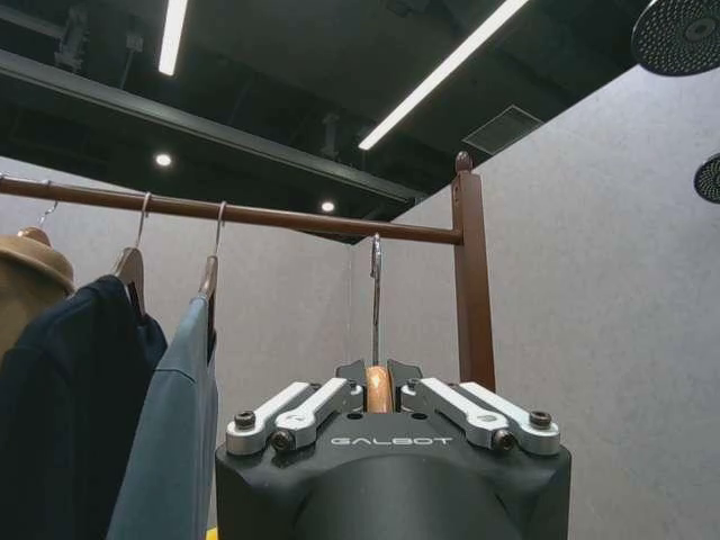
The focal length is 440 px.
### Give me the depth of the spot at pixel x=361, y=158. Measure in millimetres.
~4703 mm

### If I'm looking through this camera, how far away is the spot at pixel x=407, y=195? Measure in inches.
~181.9 in

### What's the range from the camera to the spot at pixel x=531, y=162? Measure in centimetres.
~159.0 cm

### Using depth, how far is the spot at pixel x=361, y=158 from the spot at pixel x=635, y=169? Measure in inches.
~144.2 in

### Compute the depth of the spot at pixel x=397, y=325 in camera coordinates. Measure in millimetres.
~2143 mm

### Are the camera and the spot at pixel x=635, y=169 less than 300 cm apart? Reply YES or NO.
YES

